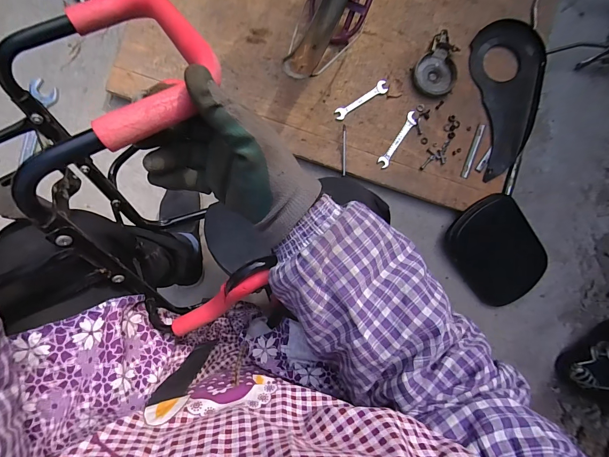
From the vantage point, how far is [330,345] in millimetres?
278

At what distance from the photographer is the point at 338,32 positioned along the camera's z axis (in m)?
0.780

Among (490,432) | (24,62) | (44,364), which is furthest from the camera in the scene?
(24,62)

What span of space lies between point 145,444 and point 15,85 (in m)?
0.369

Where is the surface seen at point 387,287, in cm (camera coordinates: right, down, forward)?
(6.9, 4.9, 26.3)

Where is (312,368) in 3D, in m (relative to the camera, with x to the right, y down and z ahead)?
(0.009, 0.157, 0.349)

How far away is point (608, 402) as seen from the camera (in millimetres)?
845

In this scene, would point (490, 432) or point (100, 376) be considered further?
point (100, 376)

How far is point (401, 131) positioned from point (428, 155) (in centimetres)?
9.1

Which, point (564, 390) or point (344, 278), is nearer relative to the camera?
point (344, 278)

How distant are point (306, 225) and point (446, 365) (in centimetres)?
15.9

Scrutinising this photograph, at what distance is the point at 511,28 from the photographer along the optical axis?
83.2 centimetres

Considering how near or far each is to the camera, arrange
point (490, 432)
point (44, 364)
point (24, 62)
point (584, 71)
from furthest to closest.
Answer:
point (584, 71), point (24, 62), point (44, 364), point (490, 432)

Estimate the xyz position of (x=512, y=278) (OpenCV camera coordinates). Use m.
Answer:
(0.549, 0.133, 0.841)

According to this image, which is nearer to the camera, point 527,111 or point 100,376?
point 100,376

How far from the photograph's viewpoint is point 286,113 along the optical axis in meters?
0.783

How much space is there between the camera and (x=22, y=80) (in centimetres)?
74.8

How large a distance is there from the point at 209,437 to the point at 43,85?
3.101ft

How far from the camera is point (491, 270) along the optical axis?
2.736 ft

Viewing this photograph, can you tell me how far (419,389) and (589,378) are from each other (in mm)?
894

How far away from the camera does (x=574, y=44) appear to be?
836 mm

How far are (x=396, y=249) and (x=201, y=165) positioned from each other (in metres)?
0.197

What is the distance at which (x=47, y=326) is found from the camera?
302 mm
